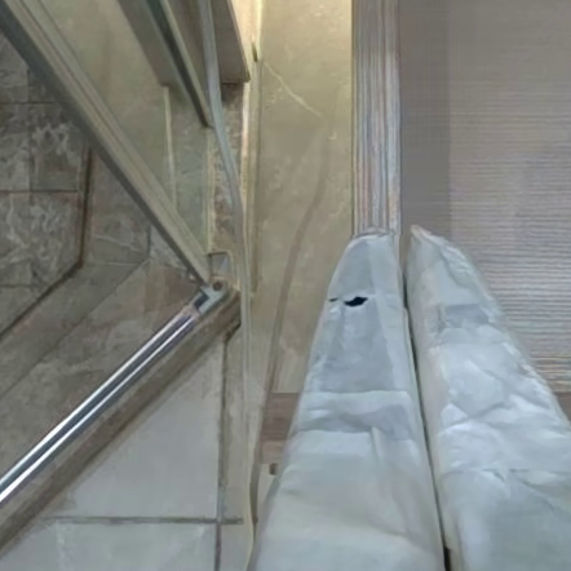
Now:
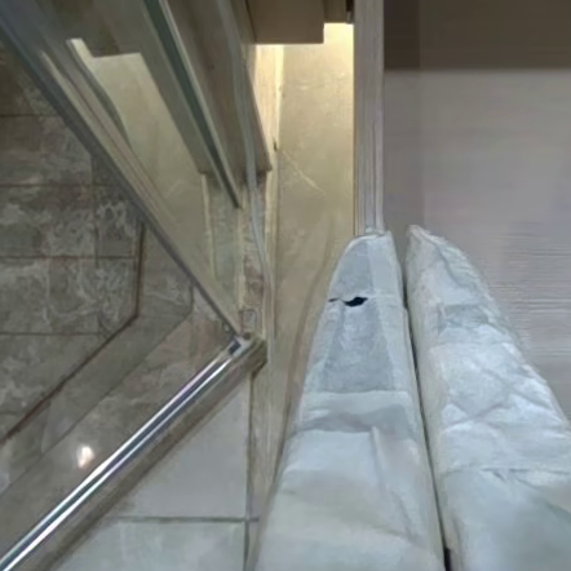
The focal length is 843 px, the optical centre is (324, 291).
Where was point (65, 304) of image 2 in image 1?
out of view
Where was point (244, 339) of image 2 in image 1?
[214, 289]
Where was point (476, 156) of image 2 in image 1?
[522, 16]
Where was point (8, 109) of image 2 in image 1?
out of view
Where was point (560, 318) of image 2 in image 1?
out of view
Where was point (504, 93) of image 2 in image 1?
out of view
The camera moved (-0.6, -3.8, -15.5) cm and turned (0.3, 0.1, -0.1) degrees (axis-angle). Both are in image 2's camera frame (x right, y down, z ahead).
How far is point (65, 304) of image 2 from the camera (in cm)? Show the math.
In image 1: out of view, so can't triangulate
Depth ≈ 76.1 cm
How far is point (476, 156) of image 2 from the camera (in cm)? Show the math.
In image 1: (522, 16)
Lens distortion: small
With the camera's turn undone = (522, 16) rotated by (-0.3, -0.1, 0.1) degrees = (521, 21)
Disparity in y = 21 - 156 = -135 px
Pixels from centre = 21 - 291 = -270 px
Depth = (focal length × move down - pixels from centre × move ahead) / disparity = (843 × (-3.8) - (-270) × (-15.5)) / (-135) = (-3203.4 - 4185) / (-135) = -7388.4 / (-135) = 54.7 cm
